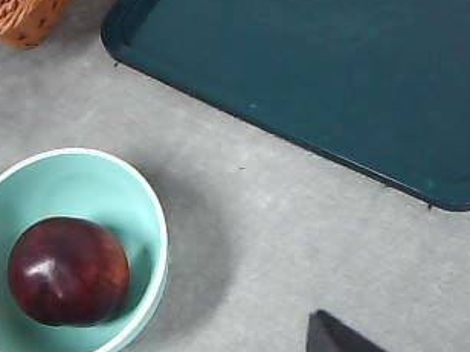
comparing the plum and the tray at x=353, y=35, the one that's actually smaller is the plum.
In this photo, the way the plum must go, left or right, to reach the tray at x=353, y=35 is right.
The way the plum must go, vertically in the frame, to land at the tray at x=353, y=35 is up.
